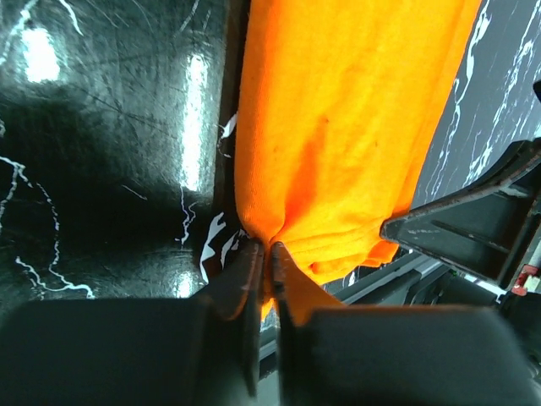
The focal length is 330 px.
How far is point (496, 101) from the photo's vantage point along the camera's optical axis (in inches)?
13.10

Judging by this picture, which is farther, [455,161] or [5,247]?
[455,161]

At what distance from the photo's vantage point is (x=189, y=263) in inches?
5.41

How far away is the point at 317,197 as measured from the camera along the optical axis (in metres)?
0.163

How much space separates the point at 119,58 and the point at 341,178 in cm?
11.8

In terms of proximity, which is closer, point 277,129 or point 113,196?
point 113,196

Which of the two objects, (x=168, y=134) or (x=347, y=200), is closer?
(x=168, y=134)

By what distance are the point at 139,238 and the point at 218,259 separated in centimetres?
4.1

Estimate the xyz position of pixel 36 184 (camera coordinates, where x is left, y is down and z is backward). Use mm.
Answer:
(65, -6, -90)

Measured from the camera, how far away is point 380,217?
8.88 inches

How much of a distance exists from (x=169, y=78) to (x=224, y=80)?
2.1 cm

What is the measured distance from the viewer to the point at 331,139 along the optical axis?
0.160 metres

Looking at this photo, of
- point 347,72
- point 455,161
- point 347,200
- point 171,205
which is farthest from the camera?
point 455,161

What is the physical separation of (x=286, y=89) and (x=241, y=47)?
22 millimetres

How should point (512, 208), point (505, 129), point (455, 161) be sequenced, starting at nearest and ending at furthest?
1. point (512, 208)
2. point (455, 161)
3. point (505, 129)

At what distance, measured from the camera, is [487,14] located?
0.795ft

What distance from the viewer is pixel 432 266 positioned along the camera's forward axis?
39.9 cm

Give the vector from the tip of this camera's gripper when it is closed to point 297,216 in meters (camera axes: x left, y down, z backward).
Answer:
(-0.014, -0.014, -0.009)

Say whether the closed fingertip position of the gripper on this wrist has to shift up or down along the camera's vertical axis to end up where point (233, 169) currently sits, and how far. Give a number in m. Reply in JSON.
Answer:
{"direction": "up", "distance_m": 0.034}

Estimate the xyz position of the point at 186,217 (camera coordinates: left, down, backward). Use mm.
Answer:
(33, 5, -127)

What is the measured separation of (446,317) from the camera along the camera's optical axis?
33 mm

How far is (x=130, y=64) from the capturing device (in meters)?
0.094

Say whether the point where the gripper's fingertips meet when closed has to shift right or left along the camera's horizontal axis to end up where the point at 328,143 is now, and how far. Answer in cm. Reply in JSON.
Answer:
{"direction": "right", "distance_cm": 2.9}

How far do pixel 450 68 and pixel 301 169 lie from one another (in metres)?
0.139

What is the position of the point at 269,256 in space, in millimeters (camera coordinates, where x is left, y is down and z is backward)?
(1, 22, -143)

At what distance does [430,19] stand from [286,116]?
0.112 m

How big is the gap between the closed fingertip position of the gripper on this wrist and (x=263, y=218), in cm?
1.7
